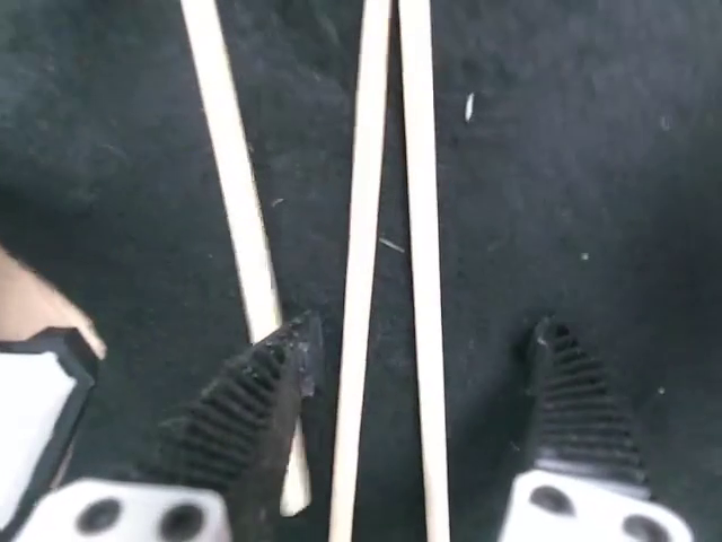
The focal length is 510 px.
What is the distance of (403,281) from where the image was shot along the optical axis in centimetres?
12.1

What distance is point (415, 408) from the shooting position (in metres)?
0.128

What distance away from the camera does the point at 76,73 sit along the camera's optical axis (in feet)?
0.380

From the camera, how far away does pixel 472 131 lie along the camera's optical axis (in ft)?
0.367

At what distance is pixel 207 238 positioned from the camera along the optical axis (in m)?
0.122

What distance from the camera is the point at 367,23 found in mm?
108

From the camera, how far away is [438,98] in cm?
11.1

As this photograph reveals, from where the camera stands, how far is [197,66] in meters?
0.113

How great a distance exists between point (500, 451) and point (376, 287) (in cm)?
5.2

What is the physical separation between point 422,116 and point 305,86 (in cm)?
2.7

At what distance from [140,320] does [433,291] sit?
73 mm

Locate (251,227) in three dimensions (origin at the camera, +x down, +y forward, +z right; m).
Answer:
(-0.009, 0.120, -0.024)

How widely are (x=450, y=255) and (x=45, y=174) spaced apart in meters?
0.097

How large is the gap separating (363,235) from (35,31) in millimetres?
86

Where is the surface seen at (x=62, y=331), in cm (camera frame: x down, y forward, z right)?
(1.7, 12.8, -7.3)

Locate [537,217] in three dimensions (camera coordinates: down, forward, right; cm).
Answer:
(-1.0, 11.5, 4.1)

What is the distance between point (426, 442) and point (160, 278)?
0.253ft

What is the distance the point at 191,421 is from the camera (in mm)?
93
